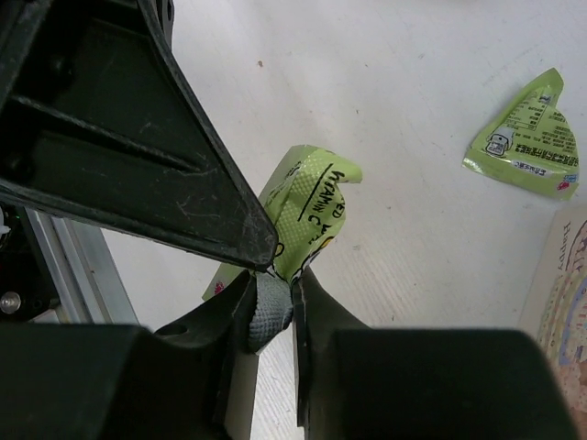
line length the surface at (548, 126) to the surface at (524, 217): 7.6 centimeters.
farther from camera (the surface at (185, 220) vs the surface at (381, 21)): The surface at (381, 21).
depth at the surface at (524, 217): 30.5 centimeters.
measured depth of the surface at (33, 305): 32.7 centimeters.
depth reading for the surface at (548, 126): 27.8 centimeters.
the surface at (371, 241) distance from viewpoint: 31.3 centimeters.
camera depth of the surface at (360, 291): 30.7 centimeters.
